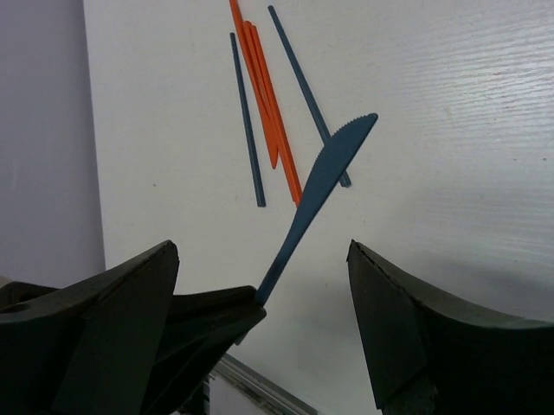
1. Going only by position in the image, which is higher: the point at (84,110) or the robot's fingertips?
In the image, the point at (84,110) appears higher than the robot's fingertips.
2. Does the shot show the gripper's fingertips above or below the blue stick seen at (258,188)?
In the shot, the gripper's fingertips are below the blue stick seen at (258,188).
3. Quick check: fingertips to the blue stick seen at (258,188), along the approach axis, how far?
16.1 cm forward.
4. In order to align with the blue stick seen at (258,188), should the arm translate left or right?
Confirmed: left.
